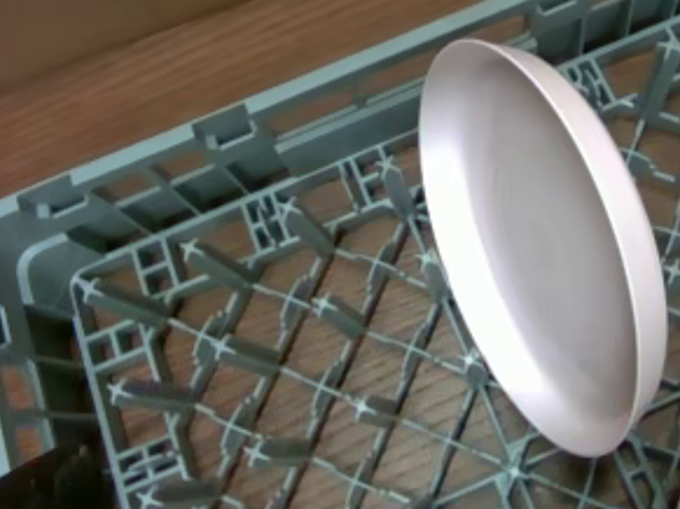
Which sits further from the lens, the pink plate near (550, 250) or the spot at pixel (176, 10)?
The spot at pixel (176, 10), by depth.
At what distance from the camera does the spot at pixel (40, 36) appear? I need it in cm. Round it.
Roughly 52 centimetres from the viewpoint.
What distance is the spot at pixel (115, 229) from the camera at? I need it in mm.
The camera is 462 millimetres from the spot at pixel (115, 229).
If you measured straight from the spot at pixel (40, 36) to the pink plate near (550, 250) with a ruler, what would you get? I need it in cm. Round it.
The distance is about 36 centimetres.
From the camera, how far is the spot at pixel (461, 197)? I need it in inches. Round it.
The camera is 16 inches from the spot at pixel (461, 197).
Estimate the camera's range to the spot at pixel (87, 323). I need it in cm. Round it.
About 48 centimetres.
